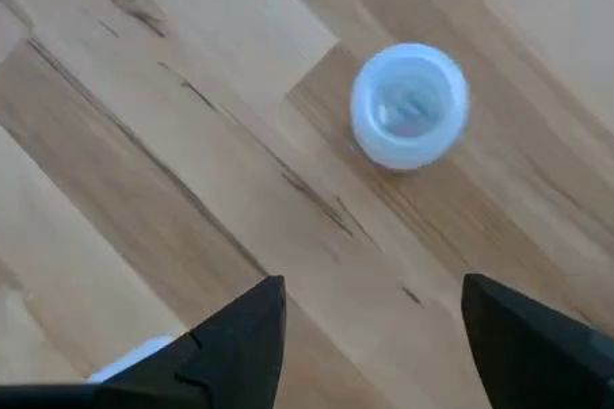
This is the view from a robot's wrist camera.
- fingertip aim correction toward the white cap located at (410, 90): 2 centimeters to the right and 4 centimeters up
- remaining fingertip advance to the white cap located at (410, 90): 8 centimeters
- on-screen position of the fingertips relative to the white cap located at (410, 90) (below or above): below
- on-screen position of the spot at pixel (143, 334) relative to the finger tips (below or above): below
